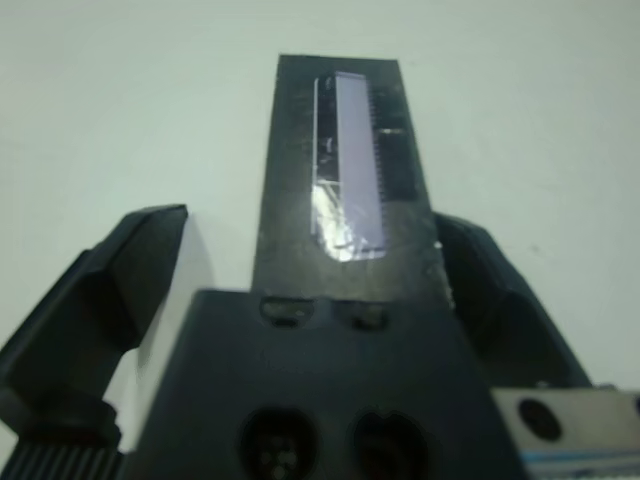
whether the surface at x=530, y=71 is farther from the viewer than the surface at x=455, y=155
(yes/no)
Yes
If I'm looking through this camera, how far away is the surface at x=51, y=83, in inches? Leave out the unit.
6.2
Find the distance between the surface at x=477, y=86 and the camera. Measure in inches. Leave out the unit.
6.5
Compare the depth of the surface at x=194, y=167 and the surface at x=246, y=72. Which is farther?
surface at x=246, y=72
If I'm looking through this camera, how far away is the surface at x=432, y=128, in inches? Leave out the unit.
5.9
What's the as-the-crow-flies distance from the surface at x=246, y=72 to the surface at x=432, y=128, in inches? Leave out the unit.
4.2
How far from the surface at x=477, y=86 is the surface at x=51, y=83, in inches? Leave out the unit.
9.3
